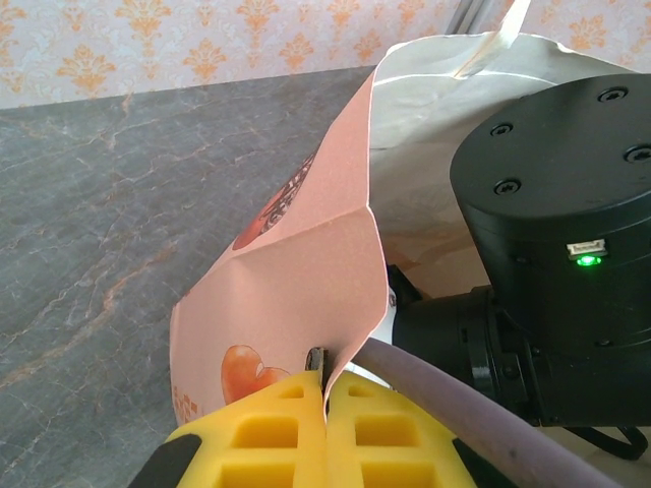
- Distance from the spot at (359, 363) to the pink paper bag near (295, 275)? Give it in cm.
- 2.8cm
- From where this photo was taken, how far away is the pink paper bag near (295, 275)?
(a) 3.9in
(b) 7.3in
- (a)
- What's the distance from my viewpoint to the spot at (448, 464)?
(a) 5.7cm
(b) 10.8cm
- (a)
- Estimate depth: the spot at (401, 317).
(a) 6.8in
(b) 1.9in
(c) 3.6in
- (a)
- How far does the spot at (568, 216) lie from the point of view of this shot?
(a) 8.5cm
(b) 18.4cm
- (a)
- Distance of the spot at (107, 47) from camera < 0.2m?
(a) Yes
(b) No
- (b)
